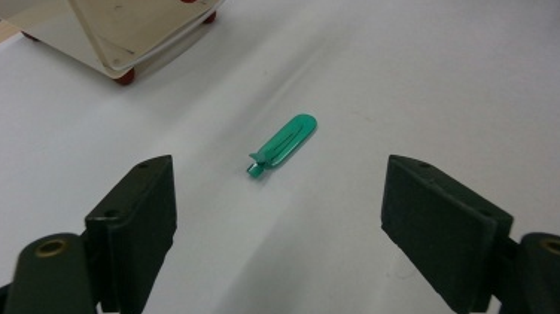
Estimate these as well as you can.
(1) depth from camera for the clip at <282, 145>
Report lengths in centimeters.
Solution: Close to 19.1 centimeters.
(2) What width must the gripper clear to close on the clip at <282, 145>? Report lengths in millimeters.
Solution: roughly 16 millimeters
